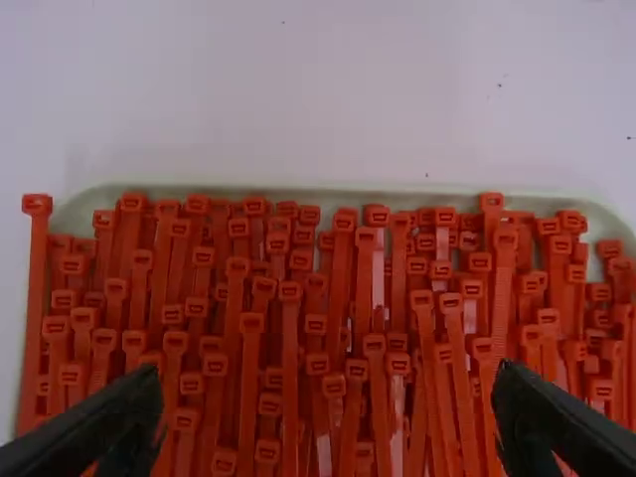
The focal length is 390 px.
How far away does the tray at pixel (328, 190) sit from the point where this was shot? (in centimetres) 17.0 centimetres
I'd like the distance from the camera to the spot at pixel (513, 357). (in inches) 6.3 inches
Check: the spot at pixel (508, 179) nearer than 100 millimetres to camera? no
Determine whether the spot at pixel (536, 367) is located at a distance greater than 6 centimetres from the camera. yes
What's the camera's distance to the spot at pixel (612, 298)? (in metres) 0.173 metres
